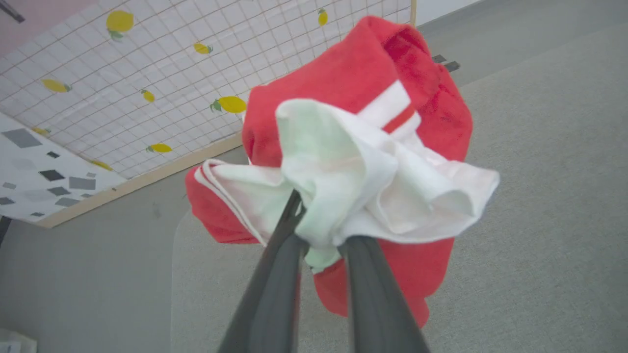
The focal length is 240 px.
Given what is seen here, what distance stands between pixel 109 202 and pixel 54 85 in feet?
2.123

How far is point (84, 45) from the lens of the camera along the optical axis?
57.2 centimetres

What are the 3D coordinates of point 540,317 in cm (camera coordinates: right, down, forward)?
(25.3, 16.6, 24.8)

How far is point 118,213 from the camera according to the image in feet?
3.377

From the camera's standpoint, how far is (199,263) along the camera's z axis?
1.346ft

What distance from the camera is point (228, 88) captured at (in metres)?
0.794

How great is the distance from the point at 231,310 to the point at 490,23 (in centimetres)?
140.1

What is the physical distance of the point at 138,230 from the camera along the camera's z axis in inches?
37.49

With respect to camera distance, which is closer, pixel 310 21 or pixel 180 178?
pixel 310 21

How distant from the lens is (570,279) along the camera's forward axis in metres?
0.255

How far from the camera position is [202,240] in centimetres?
43.3

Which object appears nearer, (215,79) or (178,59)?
(178,59)

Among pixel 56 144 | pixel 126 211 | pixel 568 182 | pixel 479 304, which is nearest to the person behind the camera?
pixel 479 304

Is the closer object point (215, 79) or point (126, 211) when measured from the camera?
point (215, 79)

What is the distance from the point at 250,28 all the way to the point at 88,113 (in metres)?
0.568

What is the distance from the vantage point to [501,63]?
0.896 meters

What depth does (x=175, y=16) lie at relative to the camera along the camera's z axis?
1.932ft

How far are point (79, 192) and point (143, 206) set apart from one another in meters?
0.268

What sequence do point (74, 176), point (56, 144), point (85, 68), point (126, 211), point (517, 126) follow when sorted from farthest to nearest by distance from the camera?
point (126, 211), point (74, 176), point (56, 144), point (85, 68), point (517, 126)

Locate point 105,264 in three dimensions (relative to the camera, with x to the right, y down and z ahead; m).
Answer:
(-0.824, 0.384, 0.917)

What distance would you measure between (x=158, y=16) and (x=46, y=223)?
1187 millimetres

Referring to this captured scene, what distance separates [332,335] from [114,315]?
0.936 meters

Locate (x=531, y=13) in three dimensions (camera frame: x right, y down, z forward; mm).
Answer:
(946, -670, 970)
